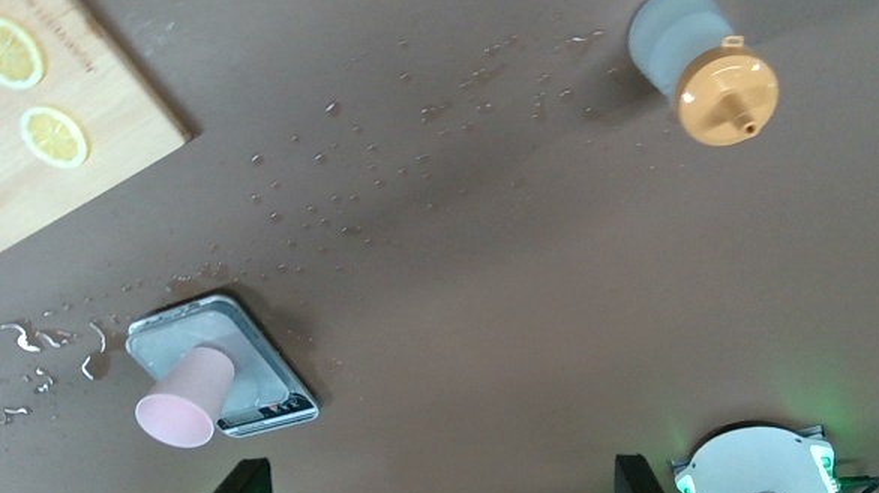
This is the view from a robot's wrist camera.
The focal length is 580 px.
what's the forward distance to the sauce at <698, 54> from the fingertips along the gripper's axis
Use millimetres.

193 millimetres ahead.

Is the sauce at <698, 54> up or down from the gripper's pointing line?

It's up.

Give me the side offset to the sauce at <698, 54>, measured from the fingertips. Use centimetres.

Roughly 13.9 centimetres right.

